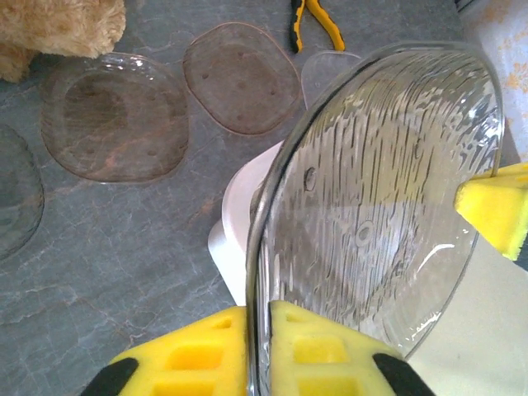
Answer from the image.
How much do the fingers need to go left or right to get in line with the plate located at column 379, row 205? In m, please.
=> right by 0.050
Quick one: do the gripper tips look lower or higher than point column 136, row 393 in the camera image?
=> higher
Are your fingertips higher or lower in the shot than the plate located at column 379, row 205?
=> lower
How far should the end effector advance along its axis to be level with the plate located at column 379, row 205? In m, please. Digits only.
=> 0.058
